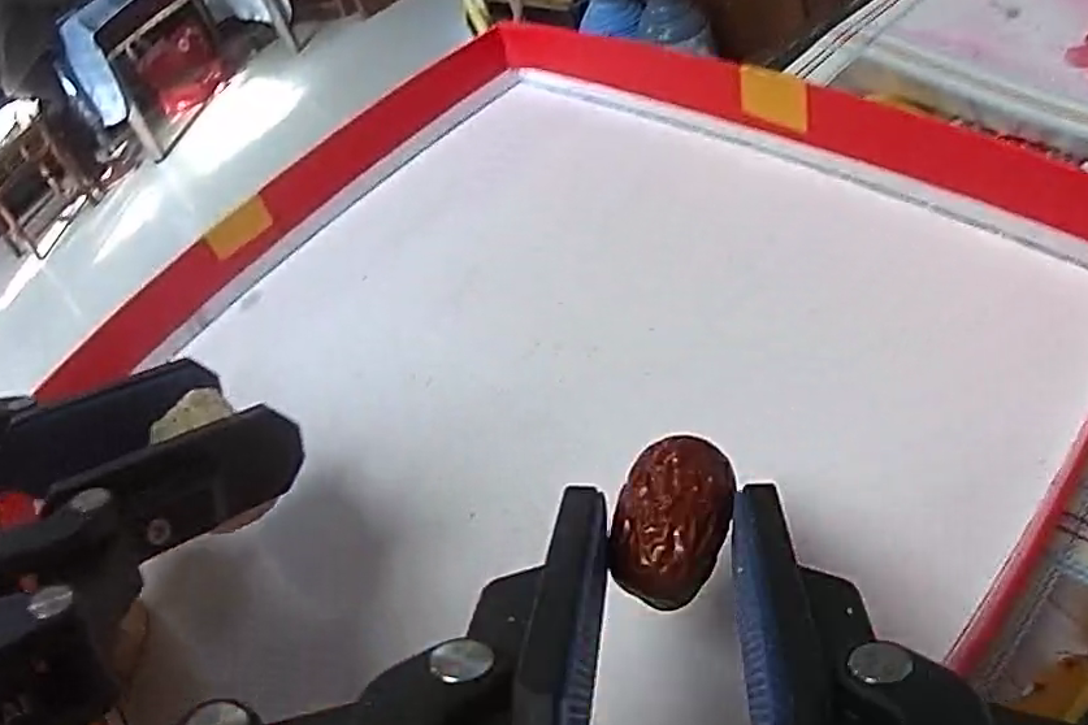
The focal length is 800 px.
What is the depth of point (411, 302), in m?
0.237
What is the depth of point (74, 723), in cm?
7.2
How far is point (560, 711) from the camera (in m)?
0.074
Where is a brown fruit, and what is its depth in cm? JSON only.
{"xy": [683, 483], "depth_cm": 12.1}
